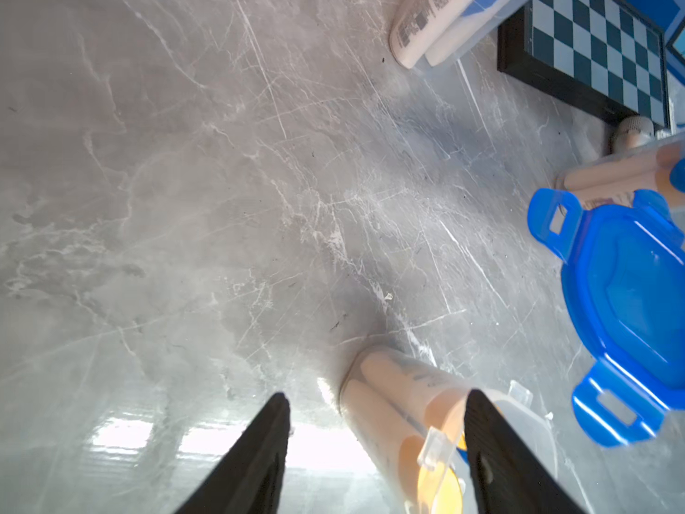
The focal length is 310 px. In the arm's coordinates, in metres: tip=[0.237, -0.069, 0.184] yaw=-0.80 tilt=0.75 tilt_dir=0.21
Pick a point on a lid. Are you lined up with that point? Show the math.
Lid: pixel (637, 301)
Where the gripper would land, going straight down: (284, 331)
Gap right in the image ≈ 0.118 m
Gap up in the image ≈ 0.028 m
Image right, in the arm's axes = (cos(yaw), sin(yaw)) = (cos(-0.80), sin(-0.80)) = (0.697, -0.717)
Image up, in the arm's axes = (-sin(yaw), cos(yaw)) = (0.717, 0.697)
Move = gap right · image right + gap up · image up = 0.118 · (0.697, -0.717) + 0.028 · (0.717, 0.697) = (0.102, -0.065) m
Target = tip + move = (0.237, -0.069) + (0.102, -0.065) = (0.339, -0.134) m
Distance to move = √(0.102² + (-0.065)²) = 0.121 m
Lined up (within 0.02 m)? 0.121 ≥ 0.02, so no
